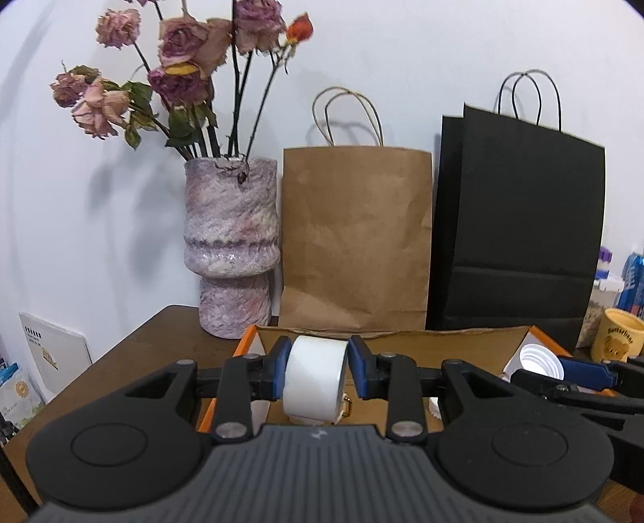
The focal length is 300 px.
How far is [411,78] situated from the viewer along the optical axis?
1.212ft

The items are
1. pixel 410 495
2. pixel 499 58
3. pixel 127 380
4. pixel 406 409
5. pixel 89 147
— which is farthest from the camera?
pixel 89 147

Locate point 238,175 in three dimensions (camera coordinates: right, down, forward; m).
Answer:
(-0.093, -0.105, 0.321)

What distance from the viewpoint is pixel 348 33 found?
358mm

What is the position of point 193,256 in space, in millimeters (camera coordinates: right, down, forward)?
(-157, -15, 349)

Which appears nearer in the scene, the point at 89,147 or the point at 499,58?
the point at 499,58

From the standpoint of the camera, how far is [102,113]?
8.88 inches

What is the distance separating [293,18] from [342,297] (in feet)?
1.467

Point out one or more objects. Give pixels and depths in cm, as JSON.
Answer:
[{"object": "open orange cardboard box", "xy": [403, 336], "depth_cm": 29.1}, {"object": "white tape roll", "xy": [314, 380], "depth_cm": 11.4}, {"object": "black paper bag", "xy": [519, 233], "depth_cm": 31.0}, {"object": "brown paper bag", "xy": [356, 237], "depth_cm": 37.8}]

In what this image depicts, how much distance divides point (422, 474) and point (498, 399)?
0.035 meters

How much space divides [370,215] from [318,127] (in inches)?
6.20

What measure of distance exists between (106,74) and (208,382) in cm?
67.6

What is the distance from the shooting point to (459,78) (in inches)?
14.11

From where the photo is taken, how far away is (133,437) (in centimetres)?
4.7

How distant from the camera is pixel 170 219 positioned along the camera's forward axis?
47.1cm

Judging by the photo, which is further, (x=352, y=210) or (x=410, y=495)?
(x=352, y=210)

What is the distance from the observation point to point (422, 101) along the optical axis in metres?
0.378

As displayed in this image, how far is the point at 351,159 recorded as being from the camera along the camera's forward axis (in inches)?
14.41
